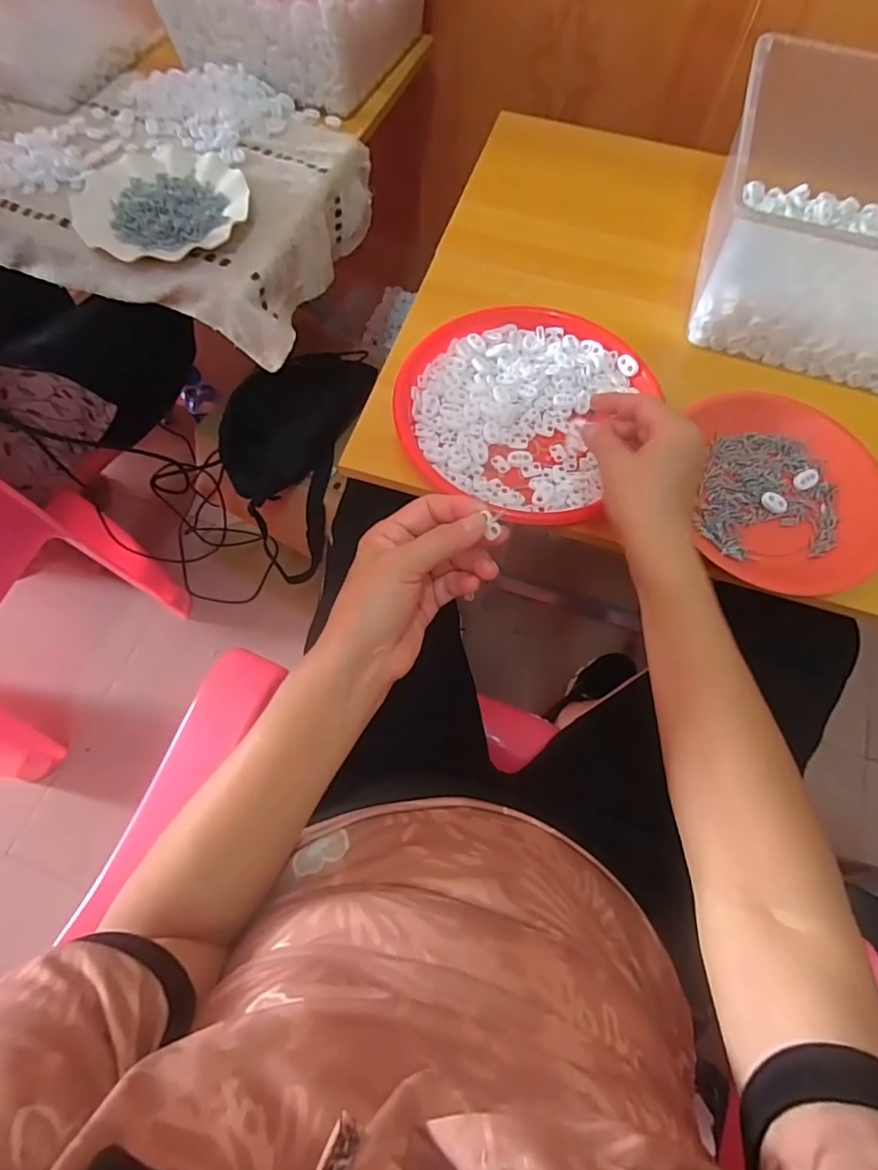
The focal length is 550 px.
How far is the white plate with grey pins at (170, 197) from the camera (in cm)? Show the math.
Edge pixels: (72, 224), (249, 188)
True span ≈ 19.8 cm
Span in pixels = √((249 − 72)² + (224 − 188)²) = 181 px
Depth = focal length × true span ÷ span in pixels = 550 × 19.8 ÷ 181 = 60.2 cm
